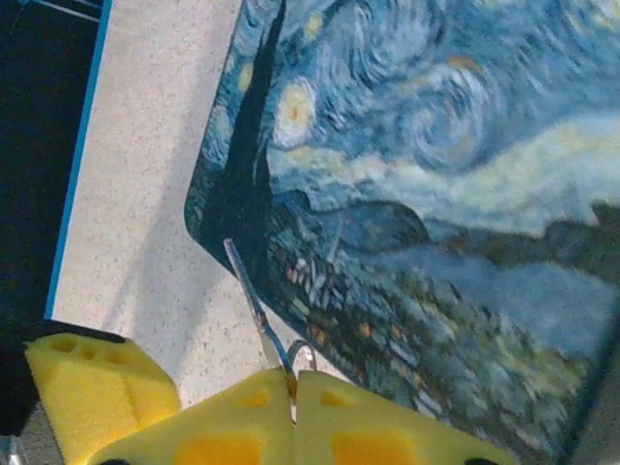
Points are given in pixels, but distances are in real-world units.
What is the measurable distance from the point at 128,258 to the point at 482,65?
16.44 inches

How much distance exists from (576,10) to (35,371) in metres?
0.216

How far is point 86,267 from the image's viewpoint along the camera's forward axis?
574 millimetres

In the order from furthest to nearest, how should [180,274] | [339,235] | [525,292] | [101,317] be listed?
[101,317] > [180,274] > [339,235] > [525,292]

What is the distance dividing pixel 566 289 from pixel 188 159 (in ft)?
1.128

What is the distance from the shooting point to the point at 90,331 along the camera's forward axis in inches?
9.10

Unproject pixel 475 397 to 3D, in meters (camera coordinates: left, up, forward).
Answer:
(-0.034, -0.034, 0.114)

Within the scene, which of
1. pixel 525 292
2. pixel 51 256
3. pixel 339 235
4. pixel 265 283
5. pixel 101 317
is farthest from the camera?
pixel 51 256

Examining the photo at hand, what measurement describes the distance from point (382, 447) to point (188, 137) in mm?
369

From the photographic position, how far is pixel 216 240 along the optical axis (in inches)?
8.07

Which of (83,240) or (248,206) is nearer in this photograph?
(248,206)

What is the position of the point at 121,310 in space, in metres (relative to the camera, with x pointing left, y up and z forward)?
(0.167, -0.069, 0.475)

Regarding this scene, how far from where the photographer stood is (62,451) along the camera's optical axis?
222mm

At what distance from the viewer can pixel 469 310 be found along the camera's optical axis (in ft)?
0.382

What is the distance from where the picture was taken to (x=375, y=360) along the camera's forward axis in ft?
0.445

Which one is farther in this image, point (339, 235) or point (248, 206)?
point (248, 206)

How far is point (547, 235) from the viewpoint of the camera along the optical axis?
10.5 centimetres

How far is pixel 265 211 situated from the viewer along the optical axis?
18.2 cm

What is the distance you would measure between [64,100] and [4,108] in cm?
7.5

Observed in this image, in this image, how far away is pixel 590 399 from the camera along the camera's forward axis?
0.321 feet

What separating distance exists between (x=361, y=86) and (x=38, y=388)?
0.172 metres

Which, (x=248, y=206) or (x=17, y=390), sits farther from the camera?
(x=17, y=390)

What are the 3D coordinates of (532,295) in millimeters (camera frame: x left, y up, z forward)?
(-43, -12, 106)
